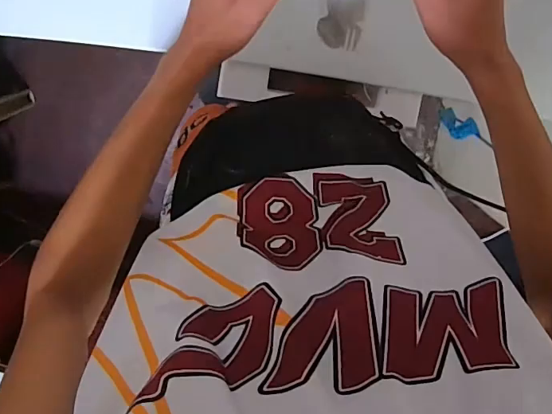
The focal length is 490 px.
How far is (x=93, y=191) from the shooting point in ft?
1.237

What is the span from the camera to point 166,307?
11.80 inches

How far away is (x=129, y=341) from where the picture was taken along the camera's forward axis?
0.273m

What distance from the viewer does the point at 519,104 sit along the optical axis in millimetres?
328

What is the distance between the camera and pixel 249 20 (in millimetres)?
344

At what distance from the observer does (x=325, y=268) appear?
1.031ft

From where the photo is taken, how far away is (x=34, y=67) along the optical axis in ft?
4.299

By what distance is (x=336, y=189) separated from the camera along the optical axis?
1.288ft

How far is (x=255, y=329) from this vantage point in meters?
0.271
